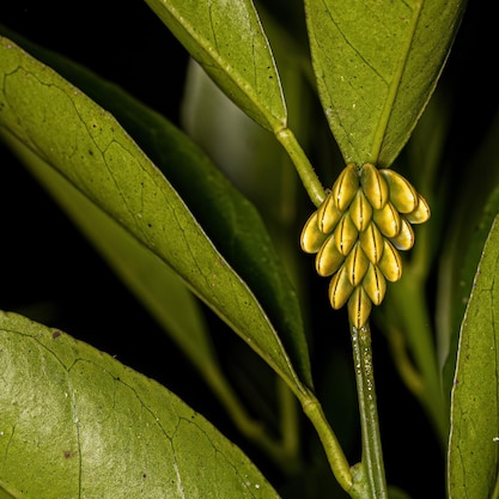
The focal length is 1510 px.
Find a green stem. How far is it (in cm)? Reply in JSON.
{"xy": [328, 442], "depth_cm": 14.4}
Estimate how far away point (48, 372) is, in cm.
14.1
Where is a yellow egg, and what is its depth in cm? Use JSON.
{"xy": [373, 186], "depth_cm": 13.9}
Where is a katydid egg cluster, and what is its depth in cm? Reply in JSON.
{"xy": [363, 236], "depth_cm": 14.2}
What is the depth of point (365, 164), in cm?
14.1
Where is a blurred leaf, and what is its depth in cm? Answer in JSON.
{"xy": [131, 265], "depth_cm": 21.0}
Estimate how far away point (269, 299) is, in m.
0.166
